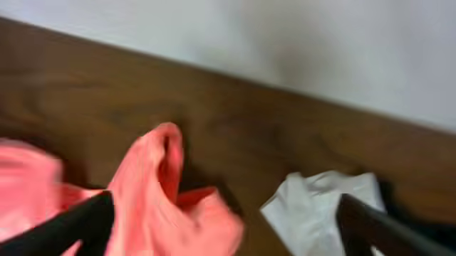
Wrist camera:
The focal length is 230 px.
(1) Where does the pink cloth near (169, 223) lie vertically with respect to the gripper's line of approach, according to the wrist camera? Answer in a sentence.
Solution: You need 12.4cm down.
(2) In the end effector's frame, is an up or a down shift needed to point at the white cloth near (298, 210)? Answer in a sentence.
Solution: Move the gripper down.
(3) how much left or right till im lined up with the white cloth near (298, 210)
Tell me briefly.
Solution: Maybe 9.0cm to the right.
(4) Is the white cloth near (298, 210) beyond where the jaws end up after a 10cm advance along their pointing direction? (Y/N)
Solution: Y.
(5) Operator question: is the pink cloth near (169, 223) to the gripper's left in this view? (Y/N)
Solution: Y.
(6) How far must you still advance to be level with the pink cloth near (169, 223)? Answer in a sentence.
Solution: It's 10.7cm.
